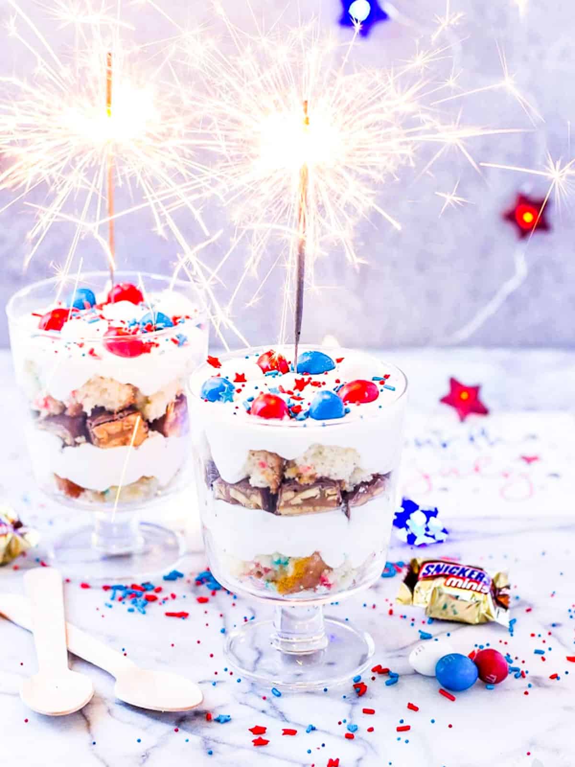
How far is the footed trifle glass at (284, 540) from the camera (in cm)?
44.7
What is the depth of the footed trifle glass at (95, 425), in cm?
53.4
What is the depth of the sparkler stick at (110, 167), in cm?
54.6
